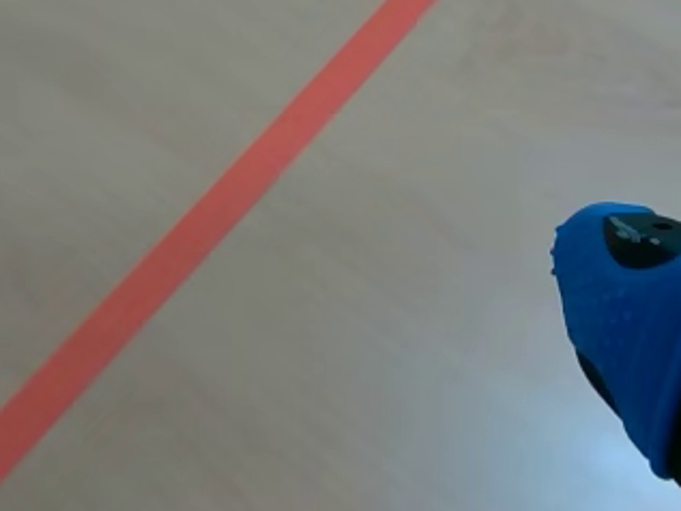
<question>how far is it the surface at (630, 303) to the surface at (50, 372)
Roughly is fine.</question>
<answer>roughly 0.26 meters</answer>
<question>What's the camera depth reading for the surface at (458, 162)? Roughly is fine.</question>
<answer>roughly 0.36 meters</answer>
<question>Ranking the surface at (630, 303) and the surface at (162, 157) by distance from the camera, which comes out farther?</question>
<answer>the surface at (162, 157)</answer>
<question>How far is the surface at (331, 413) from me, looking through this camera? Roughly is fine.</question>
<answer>roughly 0.31 meters</answer>
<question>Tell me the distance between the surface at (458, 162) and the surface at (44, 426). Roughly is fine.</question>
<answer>roughly 0.20 meters</answer>
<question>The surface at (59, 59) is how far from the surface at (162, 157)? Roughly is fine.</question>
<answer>roughly 0.08 meters</answer>
